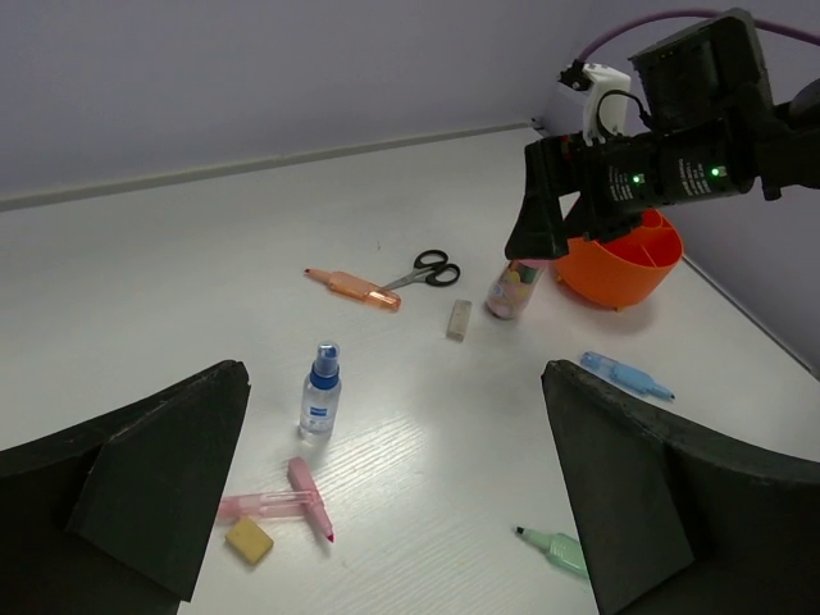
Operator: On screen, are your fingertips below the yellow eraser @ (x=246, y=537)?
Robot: No
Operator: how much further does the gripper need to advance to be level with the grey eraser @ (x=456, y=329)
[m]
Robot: 0.266 m
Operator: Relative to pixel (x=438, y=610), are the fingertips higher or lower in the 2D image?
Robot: Higher
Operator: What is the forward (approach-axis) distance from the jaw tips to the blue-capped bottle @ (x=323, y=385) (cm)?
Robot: 12.4 cm
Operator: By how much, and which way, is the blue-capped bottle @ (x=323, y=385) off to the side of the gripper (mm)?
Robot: Left: 65 mm
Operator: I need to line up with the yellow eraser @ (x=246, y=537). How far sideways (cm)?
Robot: Left: 12.4 cm
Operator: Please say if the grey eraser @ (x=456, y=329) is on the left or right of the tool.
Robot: Right
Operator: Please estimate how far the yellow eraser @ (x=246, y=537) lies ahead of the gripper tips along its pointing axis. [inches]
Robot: 1.1 in
